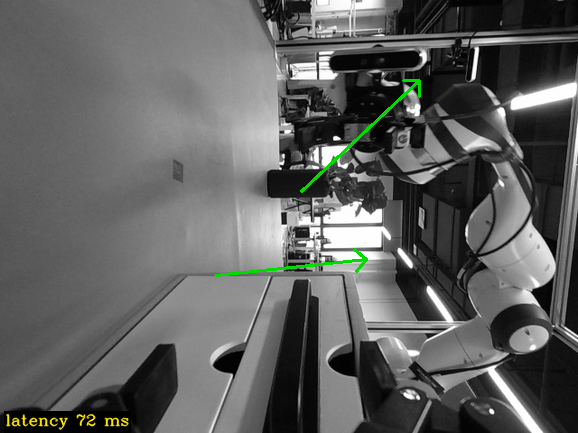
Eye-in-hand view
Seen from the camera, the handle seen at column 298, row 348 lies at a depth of 21 centimetres.
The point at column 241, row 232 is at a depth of 76 centimetres.
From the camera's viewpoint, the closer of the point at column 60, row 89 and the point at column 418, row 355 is the point at column 60, row 89.
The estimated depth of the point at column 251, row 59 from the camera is 91 centimetres.
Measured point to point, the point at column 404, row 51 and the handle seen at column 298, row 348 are 38 centimetres apart.
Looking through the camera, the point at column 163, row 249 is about 38 centimetres away.
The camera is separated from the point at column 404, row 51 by 42 centimetres.
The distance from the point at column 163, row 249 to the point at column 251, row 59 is 70 centimetres.
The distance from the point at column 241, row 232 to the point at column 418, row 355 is 51 centimetres.
